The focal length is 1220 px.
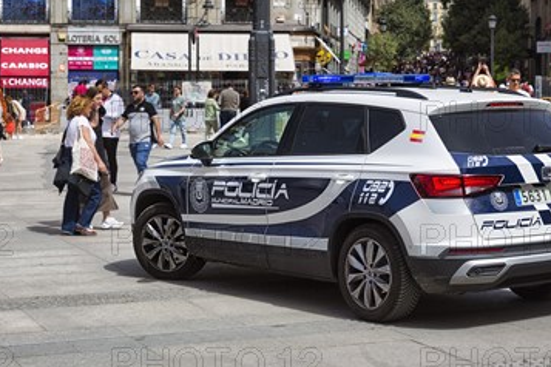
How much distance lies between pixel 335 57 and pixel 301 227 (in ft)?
161

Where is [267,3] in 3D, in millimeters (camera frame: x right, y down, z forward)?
(-102, -2375, 16080)

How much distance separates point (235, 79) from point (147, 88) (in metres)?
7.46

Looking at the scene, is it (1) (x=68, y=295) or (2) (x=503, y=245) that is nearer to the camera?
(2) (x=503, y=245)

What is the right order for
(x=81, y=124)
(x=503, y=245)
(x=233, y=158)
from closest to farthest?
(x=503, y=245) → (x=233, y=158) → (x=81, y=124)

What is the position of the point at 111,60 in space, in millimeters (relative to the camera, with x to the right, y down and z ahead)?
(-6811, -5108, 50649)

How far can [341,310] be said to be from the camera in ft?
31.2

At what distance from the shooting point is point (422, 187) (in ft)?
28.1

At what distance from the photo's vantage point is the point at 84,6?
165ft

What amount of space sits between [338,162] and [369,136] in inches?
12.3

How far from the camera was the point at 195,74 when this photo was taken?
50698 mm

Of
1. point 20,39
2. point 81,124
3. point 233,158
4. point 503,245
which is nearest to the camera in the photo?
point 503,245

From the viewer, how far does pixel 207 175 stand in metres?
10.4

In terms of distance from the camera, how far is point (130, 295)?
1022cm

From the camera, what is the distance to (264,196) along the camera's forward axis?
9.79 m

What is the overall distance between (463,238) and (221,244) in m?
2.45

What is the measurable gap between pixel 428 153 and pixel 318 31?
4749 cm

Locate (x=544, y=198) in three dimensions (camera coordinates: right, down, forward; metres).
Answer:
(1.96, 0.11, 8.95)

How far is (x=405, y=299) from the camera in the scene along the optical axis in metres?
8.79

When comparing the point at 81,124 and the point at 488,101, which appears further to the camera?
the point at 81,124

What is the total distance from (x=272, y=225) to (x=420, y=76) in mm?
1753

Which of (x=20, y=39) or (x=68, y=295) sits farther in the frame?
(x=20, y=39)

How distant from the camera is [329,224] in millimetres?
9208
